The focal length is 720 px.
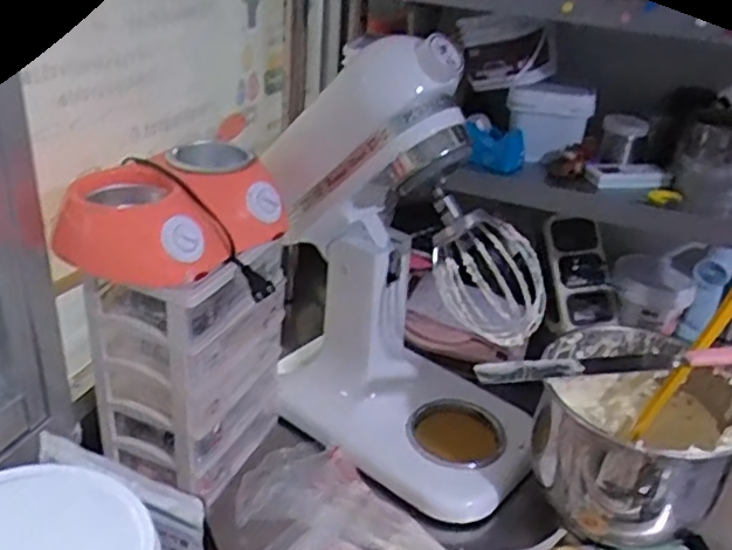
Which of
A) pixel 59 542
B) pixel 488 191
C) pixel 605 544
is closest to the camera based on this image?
pixel 59 542

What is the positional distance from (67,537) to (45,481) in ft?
0.218

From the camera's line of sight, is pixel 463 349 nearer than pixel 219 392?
No

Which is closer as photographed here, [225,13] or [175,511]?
[175,511]

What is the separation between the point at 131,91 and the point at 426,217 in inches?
15.65

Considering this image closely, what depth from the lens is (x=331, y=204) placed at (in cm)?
90.4

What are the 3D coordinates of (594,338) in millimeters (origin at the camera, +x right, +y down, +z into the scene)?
(282, 79, 883)

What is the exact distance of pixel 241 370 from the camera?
0.869m

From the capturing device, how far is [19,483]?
2.028 feet

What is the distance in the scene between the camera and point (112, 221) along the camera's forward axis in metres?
0.697

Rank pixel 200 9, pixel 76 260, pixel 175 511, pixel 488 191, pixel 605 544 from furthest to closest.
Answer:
pixel 488 191, pixel 200 9, pixel 605 544, pixel 76 260, pixel 175 511

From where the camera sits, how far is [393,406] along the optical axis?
953mm

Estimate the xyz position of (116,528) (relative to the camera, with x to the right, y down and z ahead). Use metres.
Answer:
(-0.206, 0.208, 0.589)

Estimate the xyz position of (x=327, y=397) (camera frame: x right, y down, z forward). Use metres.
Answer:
(-0.050, 0.160, 0.938)

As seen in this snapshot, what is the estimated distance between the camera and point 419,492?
2.869 feet

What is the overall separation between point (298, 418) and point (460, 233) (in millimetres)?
337

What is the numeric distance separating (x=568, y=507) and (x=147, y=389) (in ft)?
1.580

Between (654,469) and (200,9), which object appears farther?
(200,9)

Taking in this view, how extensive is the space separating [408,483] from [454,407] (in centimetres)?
12.7

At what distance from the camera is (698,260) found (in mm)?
1114

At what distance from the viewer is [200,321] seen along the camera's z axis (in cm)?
73.2

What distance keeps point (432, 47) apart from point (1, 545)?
2.062 feet

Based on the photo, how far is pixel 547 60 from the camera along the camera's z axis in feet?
3.522
